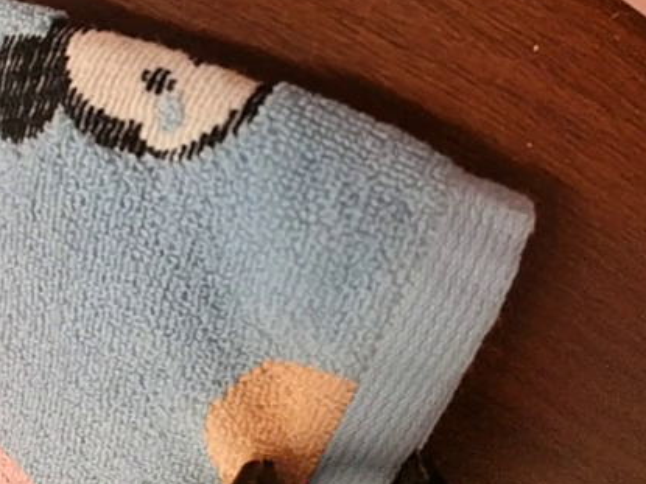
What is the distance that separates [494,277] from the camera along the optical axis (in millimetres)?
78

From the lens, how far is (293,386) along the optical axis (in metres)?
0.087

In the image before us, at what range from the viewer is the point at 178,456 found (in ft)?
0.310

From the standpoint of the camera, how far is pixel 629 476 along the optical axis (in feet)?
0.302

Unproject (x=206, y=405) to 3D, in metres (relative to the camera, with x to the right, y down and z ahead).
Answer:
(-0.021, 0.030, 0.091)

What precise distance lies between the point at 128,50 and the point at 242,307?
0.047m

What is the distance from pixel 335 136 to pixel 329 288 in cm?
2.3

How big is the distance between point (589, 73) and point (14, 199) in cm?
10.8

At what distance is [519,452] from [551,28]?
7.9 cm

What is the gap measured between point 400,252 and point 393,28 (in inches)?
1.49

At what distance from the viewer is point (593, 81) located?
8.0 cm

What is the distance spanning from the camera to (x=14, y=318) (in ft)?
0.314

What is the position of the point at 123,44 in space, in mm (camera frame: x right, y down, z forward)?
(-34, -33, 81)

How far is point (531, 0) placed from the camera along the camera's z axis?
0.079 meters

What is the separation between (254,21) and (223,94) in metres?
0.018

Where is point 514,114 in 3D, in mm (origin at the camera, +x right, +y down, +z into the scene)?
(32, -21, 83)

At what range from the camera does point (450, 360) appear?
81 mm

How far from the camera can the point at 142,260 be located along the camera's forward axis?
0.086 meters
